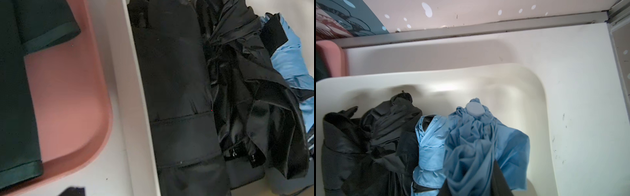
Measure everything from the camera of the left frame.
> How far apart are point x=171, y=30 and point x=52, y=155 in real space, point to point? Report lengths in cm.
roughly 11.8 centimeters
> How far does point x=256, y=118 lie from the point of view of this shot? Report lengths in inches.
roughly 7.9 inches
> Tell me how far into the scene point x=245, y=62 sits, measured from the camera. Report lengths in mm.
roughly 195 millimeters
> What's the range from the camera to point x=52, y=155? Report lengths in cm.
roughly 21.2 centimeters
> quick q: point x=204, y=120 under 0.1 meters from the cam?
no
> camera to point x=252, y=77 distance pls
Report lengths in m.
roughly 0.184 meters
